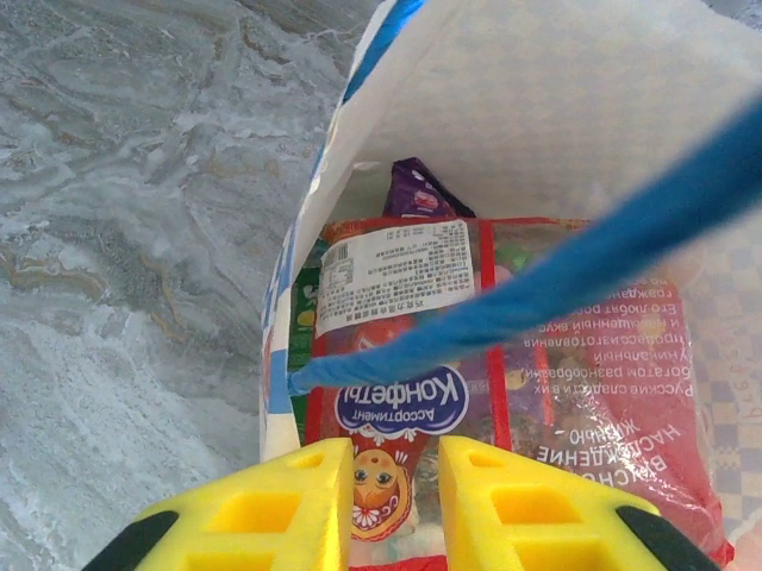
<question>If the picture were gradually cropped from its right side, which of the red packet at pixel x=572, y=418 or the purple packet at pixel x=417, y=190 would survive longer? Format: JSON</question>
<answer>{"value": "the purple packet"}</answer>
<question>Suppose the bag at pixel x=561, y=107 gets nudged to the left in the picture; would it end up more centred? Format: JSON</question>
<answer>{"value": "yes"}</answer>
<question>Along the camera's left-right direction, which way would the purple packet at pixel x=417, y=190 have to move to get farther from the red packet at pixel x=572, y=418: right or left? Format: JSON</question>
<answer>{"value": "left"}</answer>
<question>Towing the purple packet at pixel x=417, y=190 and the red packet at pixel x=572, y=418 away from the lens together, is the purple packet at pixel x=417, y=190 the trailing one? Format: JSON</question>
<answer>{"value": "no"}</answer>
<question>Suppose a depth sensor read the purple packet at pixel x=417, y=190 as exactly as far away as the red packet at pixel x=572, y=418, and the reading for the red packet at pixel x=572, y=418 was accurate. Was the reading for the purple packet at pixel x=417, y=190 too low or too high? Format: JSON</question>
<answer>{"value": "too low"}</answer>
